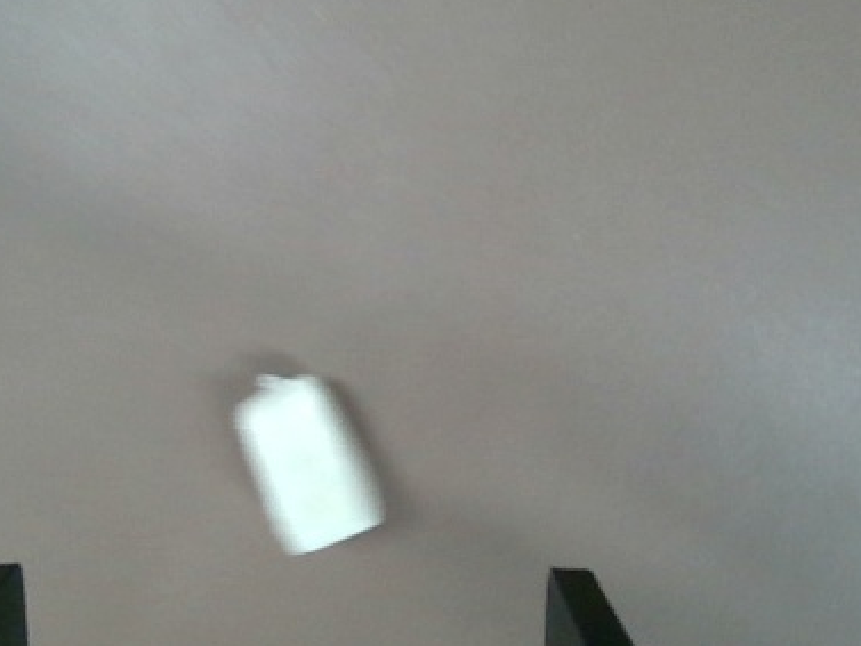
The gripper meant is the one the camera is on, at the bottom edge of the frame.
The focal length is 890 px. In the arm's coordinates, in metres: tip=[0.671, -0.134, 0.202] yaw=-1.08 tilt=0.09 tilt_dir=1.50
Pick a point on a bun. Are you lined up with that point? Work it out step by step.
Bun: pixel (311, 464)
Going straight down, the gripper lands at: (353, 416)
Offset right in the picture ≈ -0.018 m
Offset up in the picture ≈ -0.019 m
Picture right, in the arm's axes = (cos(yaw), sin(yaw)) = (cos(-1.08), sin(-1.08)) = (0.471, -0.882)
Picture up, in the arm's axes = (-sin(yaw), cos(yaw)) = (0.882, 0.471)
Move = offset right × picture right + offset up × picture up = -0.018 × (0.471, -0.882) + (-0.019) × (0.882, 0.471) = (-0.025, 0.007) m
Target = tip + move = (0.671, -0.134) + (-0.025, 0.007) = (0.646, -0.127) m
Length of the move = √((-0.025)² + 0.007²) = 0.026 m
Lined up (within 0.02 m)? 0.026 ≥ 0.02, so no
